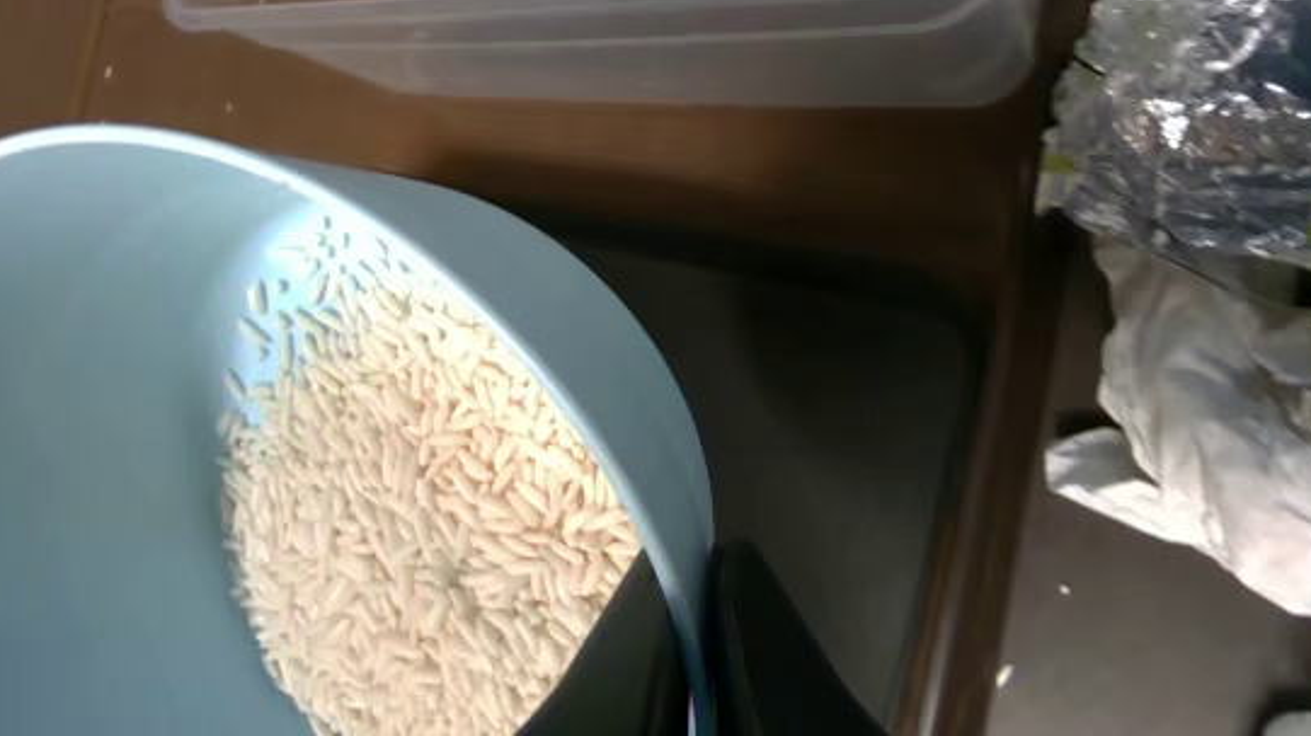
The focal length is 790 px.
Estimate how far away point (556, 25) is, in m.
0.211
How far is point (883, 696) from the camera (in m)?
0.221
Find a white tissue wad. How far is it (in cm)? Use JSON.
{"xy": [1263, 461], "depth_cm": 15.1}
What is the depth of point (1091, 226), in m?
0.181
